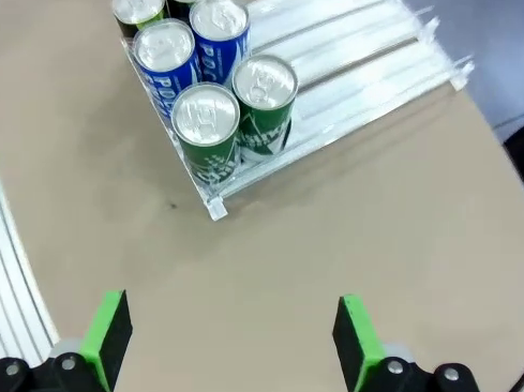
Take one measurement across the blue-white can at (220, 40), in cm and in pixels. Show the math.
Real size ≈ 4.5 cm
Edges: (197, 45), (249, 34)
Size in pixels = √((249 − 197)² + (45 − 34)²) = 53 px
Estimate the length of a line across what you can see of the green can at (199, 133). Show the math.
Real size ≈ 4.5 cm
Edges: (176, 133), (236, 133)
Size in pixels = 236 − 176 = 60 px
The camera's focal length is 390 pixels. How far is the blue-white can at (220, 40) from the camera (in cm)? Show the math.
Depth = focal length × real size / size in pixels = 390 × 4.5 / 53 = 33.1 cm
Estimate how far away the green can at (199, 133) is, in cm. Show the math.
Depth = focal length × real size / size in pixels = 390 × 4.5 / 60 = 29.2 cm
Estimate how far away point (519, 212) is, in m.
0.395
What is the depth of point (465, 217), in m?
0.398
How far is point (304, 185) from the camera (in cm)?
41.7
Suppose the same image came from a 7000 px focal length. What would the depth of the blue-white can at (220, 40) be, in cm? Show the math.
Depth = focal length × real size / size in pixels = 7000 × 4.5 / 53 = 594.3 cm
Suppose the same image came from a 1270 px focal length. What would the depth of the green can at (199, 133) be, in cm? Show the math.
Depth = focal length × real size / size in pixels = 1270 × 4.5 / 60 = 95.2 cm
